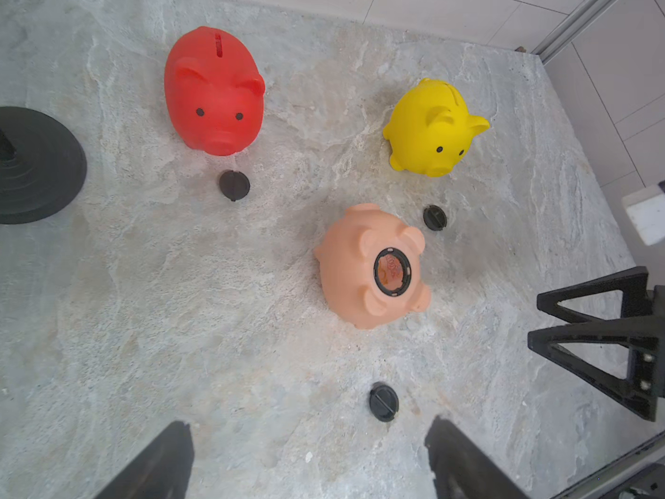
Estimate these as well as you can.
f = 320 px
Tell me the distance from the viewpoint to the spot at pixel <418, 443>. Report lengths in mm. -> Approximately 358 mm.
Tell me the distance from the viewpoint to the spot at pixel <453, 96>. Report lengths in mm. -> Approximately 418 mm.
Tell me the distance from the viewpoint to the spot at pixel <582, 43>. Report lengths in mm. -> Approximately 708 mm.
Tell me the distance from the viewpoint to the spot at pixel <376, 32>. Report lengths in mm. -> Approximately 548 mm.
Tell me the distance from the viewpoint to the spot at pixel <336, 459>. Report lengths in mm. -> Approximately 319 mm.
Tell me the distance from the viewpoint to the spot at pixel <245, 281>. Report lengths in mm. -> Approximately 337 mm.
